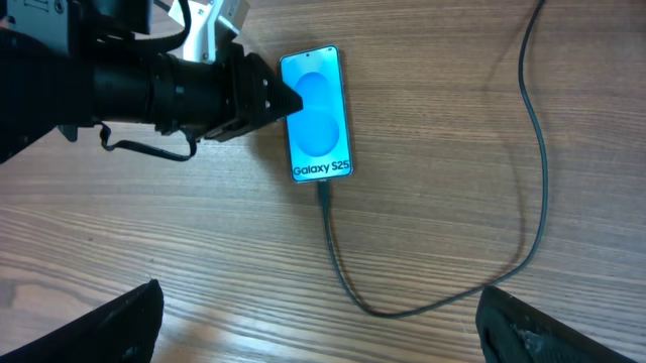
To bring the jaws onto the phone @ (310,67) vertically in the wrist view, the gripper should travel 3.5cm up.
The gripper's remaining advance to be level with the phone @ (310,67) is 31.5cm.
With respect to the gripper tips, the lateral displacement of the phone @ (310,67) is 1.3cm to the left.
